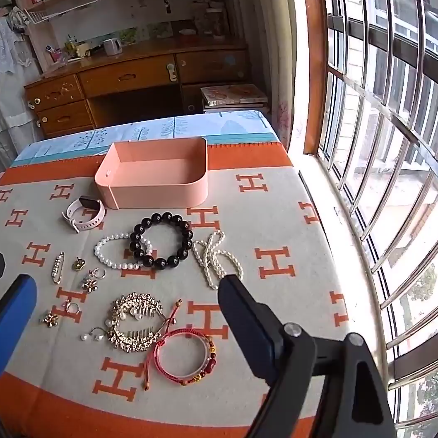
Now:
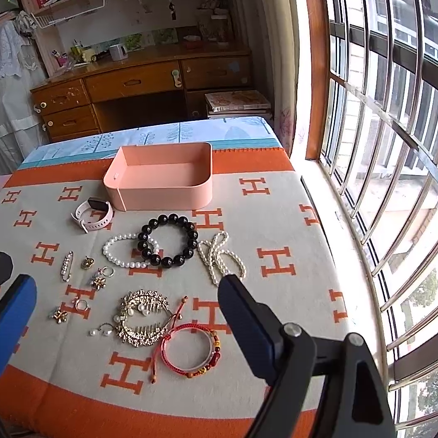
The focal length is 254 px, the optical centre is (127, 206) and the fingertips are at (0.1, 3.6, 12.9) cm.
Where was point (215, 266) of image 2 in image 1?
[211, 267]
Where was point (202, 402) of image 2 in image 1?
[196, 409]
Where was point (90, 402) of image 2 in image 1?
[83, 409]
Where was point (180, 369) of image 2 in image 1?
[174, 376]
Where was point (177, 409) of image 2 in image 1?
[171, 417]
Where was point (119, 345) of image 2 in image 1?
[111, 350]
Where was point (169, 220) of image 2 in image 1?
[163, 219]
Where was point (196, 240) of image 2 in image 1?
[190, 240]
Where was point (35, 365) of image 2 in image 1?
[26, 370]
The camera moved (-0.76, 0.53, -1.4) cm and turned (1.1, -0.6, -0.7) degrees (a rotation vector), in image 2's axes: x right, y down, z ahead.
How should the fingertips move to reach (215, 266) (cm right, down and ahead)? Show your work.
Match in image 1: (211, 267)
Lens distortion: small
Corrected for the turn = (211, 267) rotated by (-1.1, 0.6, 0.7) degrees = (214, 273)
Shift in y = 273 - 266 = 7 px, too small to triangulate
Depth by eye: about 30.5 cm
Right of the camera: about 11.2 cm
Down from the camera: about 7.6 cm
Offset = (right, down, depth) - fingertips = (11.2, 7.6, 30.5) - (0.1, 3.6, 12.9) = (11.1, 4.0, 17.6) cm
Between the fingers? no
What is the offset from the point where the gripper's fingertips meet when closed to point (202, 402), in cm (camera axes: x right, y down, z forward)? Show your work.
Match in image 1: (196, 409)
Lens distortion: too large to triangulate
Depth by eye: about 18.9 cm
Right of the camera: about 7.4 cm
Down from the camera: about 19.5 cm
Offset = (right, down, depth) - fingertips = (7.4, 19.5, 18.9) - (0.1, 3.6, 12.9) = (7.3, 15.9, 6.0) cm
Between the fingers? no
